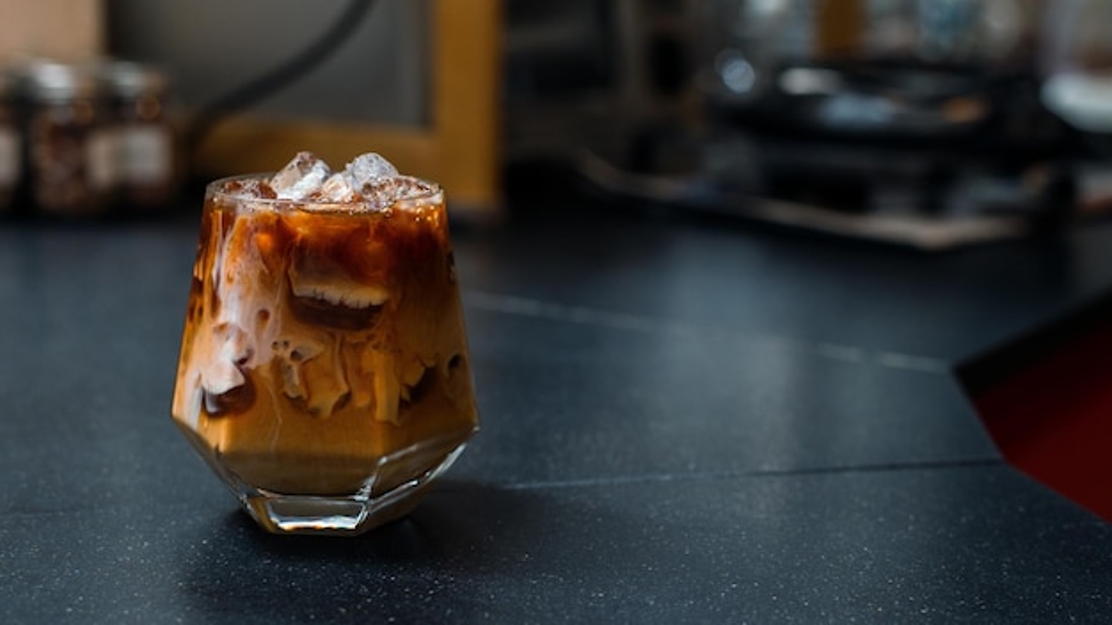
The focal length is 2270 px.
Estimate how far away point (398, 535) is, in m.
0.65
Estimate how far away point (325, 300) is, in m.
0.62
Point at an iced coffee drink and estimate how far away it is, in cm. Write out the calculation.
Location: (325, 345)
Edges: (315, 157), (329, 530)
Size in the image = √((329 - 315)² + (530 - 157)²) = 373 px
Real size ≈ 10.3 cm
Depth = focal length × real size / size in the image = 2270 × 10.3 / 373 = 62.7 cm
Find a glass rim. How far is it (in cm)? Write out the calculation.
Location: (322, 203)
Edges: (205, 192), (443, 201)
Size in the image = √((443 - 205)² + (201 - 192)²) = 238 px
Real size ≈ 6.7 cm
Depth = focal length × real size / size in the image = 2270 × 6.7 / 238 = 63.9 cm
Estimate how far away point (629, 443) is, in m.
0.76
